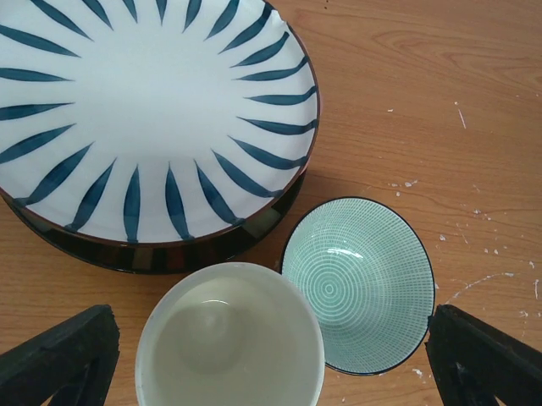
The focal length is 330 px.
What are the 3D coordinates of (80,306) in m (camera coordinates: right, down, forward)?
(-0.123, 0.068, 0.216)

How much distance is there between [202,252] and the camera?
22.4 centimetres

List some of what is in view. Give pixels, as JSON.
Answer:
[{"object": "dark brown-black plate", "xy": [178, 252]}]

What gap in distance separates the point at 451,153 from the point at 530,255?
131 mm

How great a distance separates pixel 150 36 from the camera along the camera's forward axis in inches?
8.52

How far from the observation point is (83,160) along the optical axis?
18.1 centimetres

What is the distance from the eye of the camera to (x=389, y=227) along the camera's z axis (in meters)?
0.24

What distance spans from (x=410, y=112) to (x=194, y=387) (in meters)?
0.32

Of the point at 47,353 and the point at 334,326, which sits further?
the point at 334,326

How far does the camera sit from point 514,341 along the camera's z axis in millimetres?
69

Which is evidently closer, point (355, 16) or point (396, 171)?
point (396, 171)

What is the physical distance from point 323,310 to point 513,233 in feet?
0.77

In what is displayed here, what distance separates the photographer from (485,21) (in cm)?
42.3

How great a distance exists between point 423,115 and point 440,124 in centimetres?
2.3

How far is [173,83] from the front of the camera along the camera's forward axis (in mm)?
210

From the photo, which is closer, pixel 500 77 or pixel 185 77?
pixel 185 77

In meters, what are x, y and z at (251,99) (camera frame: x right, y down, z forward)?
(-0.011, -0.069, 0.219)

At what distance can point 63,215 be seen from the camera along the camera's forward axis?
0.17m
